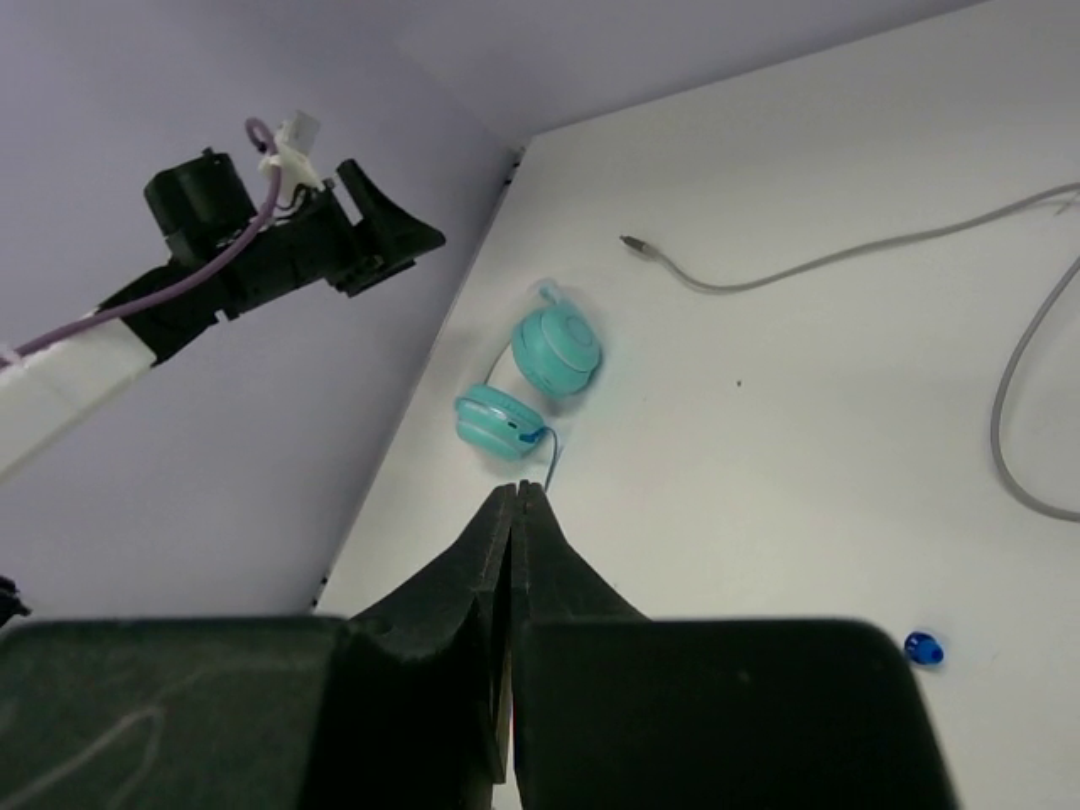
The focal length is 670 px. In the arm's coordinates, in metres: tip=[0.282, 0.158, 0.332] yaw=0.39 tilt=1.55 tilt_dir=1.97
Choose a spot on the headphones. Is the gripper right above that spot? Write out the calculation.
Headphones: pixel (557, 350)
Going straight down, the gripper lands at: (955, 732)
Offset right in the image ≈ -0.186 m
Offset up in the image ≈ 0.329 m
Image right, in the arm's axes = (cos(yaw), sin(yaw)) = (cos(0.39), sin(0.39)) = (0.925, 0.380)
Image up, in the arm's axes = (-sin(yaw), cos(yaw)) = (-0.380, 0.925)
Move = offset right * image right + offset up * image up = -0.186 * (0.925, 0.380) + 0.329 * (-0.380, 0.925) = (-0.297, 0.234) m
New position = tip + move = (0.282, 0.158) + (-0.297, 0.234) = (-0.015, 0.392) m
Length of the move = sqrt((-0.297)^2 + 0.234^2) = 0.378 m
Lined up (within 0.02 m)? 0.378 >= 0.02, so no
